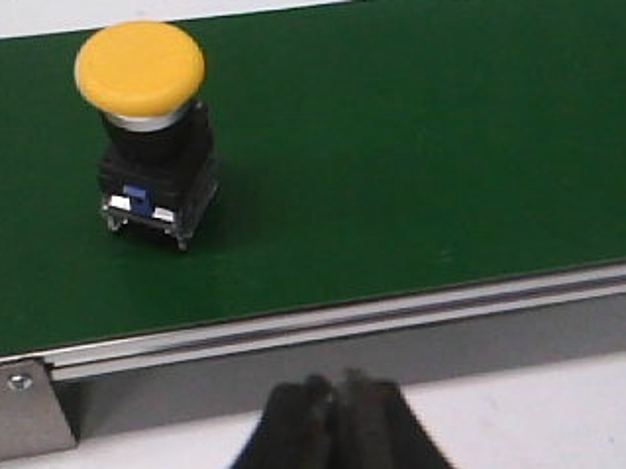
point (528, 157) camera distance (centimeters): 36
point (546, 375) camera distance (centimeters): 39
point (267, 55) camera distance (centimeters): 39
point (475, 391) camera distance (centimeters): 38
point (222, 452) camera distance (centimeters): 37
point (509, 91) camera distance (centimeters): 38
